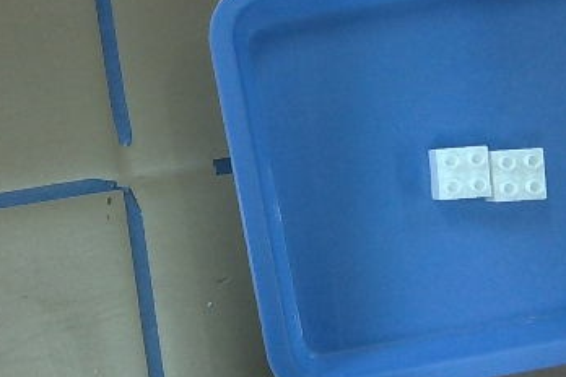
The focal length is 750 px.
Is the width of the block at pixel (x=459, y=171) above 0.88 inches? Yes
